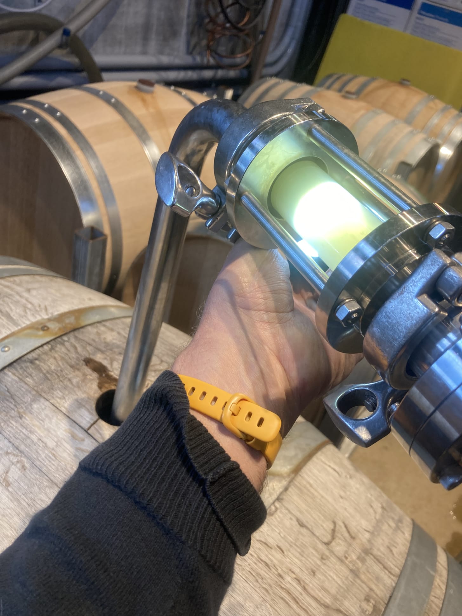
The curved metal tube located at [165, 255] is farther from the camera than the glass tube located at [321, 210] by 0.104 m.
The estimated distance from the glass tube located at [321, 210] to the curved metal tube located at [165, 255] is 0.152 m.
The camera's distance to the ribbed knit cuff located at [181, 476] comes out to 0.408 m.
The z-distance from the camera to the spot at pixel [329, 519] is 0.547 m.
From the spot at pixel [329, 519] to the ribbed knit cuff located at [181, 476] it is 0.195 m.
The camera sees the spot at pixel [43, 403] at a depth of 0.536 m.
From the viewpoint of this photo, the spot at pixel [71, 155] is 0.750 m away.
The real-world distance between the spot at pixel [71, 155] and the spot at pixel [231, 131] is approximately 0.392 m.
